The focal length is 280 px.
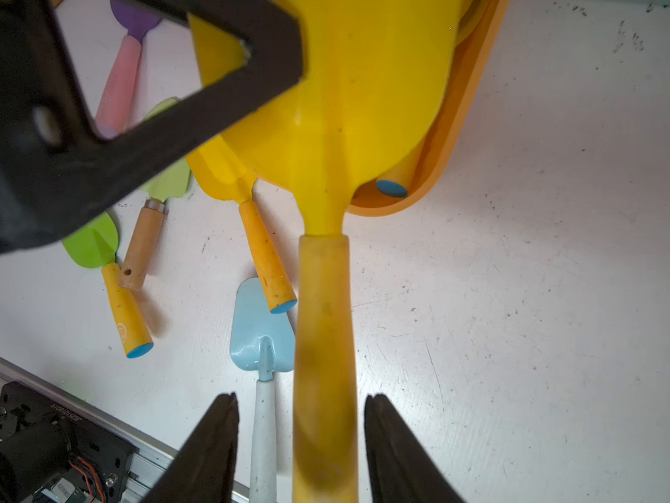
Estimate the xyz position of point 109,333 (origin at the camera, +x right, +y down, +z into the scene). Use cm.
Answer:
(-26.8, 9.1, 30.7)

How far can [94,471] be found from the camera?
0.981 feet

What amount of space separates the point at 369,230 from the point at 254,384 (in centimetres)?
19.0

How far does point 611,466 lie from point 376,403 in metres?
0.289

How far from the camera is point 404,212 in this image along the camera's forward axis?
264mm

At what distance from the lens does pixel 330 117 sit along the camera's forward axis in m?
0.095

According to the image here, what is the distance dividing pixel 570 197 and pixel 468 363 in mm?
153

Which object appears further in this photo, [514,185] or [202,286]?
[202,286]

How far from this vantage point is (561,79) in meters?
0.248

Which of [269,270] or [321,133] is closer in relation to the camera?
[321,133]

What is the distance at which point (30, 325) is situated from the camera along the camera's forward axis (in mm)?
321

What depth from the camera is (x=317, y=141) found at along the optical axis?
3.73 inches

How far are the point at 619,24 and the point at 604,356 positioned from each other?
243 mm

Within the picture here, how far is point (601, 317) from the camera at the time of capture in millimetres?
249

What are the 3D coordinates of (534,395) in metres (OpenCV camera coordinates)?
(0.166, 0.113, 0.256)

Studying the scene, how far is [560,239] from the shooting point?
251 mm

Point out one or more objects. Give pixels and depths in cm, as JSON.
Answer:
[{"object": "table", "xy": [527, 304], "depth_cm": 25.5}, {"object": "blue shovel", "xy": [261, 322], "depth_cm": 27.2}]

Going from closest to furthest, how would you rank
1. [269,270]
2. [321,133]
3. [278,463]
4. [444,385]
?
[321,133], [269,270], [444,385], [278,463]
